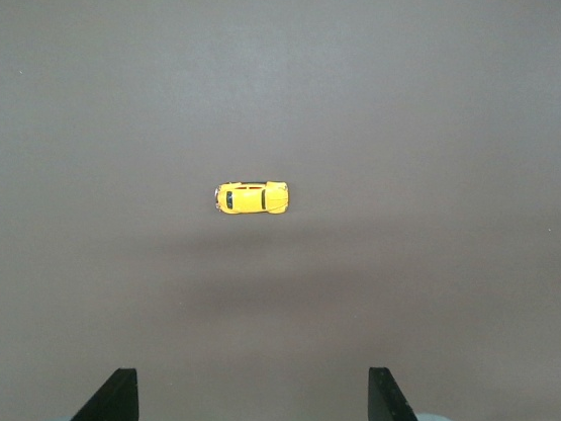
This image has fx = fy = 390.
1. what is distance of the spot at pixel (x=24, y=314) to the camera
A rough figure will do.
25 inches
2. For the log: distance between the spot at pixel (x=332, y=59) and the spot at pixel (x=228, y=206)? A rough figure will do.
10 inches
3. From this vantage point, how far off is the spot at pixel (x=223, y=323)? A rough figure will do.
25 inches
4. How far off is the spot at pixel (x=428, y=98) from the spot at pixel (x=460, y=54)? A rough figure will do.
3 inches
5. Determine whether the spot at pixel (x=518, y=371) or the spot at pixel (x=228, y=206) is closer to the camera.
the spot at pixel (x=228, y=206)
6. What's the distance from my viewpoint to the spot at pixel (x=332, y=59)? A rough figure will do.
22 inches
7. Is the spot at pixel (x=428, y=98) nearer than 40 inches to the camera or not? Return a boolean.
true
